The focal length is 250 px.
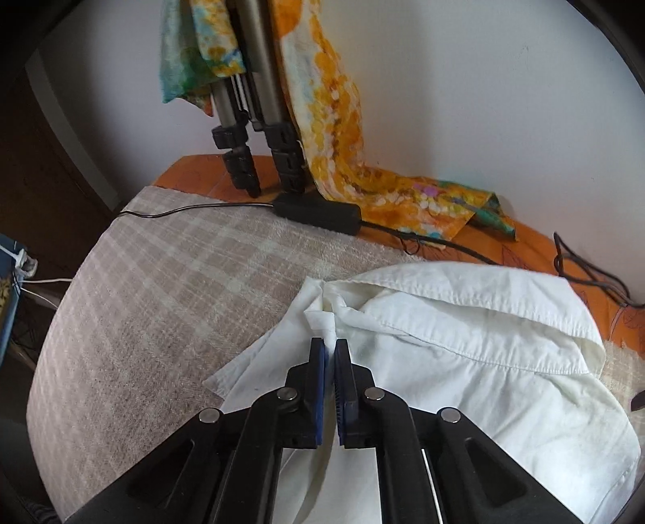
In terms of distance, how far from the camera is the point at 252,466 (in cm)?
4.3

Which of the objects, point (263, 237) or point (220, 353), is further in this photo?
point (263, 237)

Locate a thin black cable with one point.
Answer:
(181,209)

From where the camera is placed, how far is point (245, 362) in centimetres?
13.2

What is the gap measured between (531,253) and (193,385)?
0.846 feet

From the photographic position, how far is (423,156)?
6.81 inches

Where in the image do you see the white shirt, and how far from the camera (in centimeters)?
(463,362), 10.4 centimeters

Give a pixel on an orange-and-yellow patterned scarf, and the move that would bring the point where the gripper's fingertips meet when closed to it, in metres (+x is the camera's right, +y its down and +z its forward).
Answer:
(343, 133), offset (0.012, -0.146, 0.034)

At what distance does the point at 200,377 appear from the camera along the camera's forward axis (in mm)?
133

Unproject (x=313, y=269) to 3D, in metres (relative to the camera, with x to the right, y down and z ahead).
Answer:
(-0.008, -0.007, 0.162)

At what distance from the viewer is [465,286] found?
0.112 m

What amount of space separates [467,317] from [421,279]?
32 millimetres

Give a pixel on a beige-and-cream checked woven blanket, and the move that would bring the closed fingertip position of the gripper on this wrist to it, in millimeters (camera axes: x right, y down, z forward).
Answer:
(153, 290), offset (-152, -27, 51)

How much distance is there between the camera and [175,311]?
0.163 meters

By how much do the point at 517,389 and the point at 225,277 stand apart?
0.645ft

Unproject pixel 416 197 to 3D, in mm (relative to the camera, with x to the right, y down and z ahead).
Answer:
(69, -62, 172)

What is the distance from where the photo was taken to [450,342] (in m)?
0.111

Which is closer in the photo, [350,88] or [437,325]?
[437,325]

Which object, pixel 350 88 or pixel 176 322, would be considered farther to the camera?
pixel 176 322

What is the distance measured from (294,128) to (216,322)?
13.9 cm

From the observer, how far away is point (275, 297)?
0.155 m
